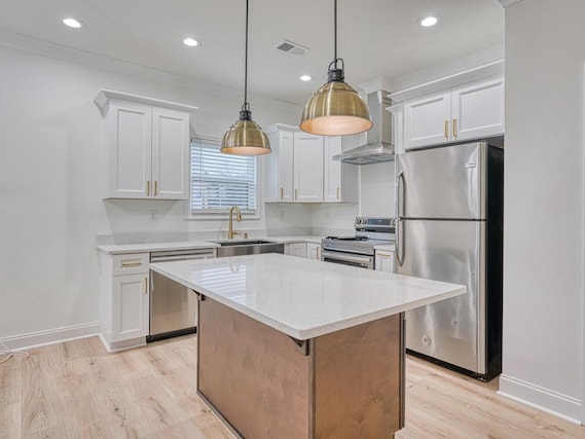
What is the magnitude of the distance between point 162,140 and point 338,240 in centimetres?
214

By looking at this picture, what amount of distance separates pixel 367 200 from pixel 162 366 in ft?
9.51

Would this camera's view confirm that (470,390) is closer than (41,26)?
Yes

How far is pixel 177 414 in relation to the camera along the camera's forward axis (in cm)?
226

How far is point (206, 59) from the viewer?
144 inches

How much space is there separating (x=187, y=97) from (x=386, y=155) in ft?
7.95

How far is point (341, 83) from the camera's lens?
1593 millimetres

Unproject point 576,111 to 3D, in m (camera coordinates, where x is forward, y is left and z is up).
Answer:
(2.08, -1.72, 0.65)

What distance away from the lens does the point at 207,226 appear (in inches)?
173

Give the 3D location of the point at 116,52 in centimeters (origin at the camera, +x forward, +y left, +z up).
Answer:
(357, 174, 166)

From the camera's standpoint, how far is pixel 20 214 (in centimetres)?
331

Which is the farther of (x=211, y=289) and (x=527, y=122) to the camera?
(x=527, y=122)

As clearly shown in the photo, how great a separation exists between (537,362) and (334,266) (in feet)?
4.79

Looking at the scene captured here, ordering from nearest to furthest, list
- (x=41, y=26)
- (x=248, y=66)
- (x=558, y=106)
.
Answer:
(x=558, y=106)
(x=41, y=26)
(x=248, y=66)

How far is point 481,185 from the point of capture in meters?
2.57

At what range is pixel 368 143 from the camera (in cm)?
415

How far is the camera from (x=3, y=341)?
3236 mm

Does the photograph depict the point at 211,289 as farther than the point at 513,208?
No

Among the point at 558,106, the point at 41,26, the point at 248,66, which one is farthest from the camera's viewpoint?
the point at 248,66

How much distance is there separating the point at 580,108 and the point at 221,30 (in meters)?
2.71

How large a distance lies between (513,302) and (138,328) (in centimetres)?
315

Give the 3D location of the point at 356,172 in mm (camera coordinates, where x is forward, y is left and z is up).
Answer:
(4558, -830, 614)

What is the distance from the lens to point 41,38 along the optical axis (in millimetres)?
3301
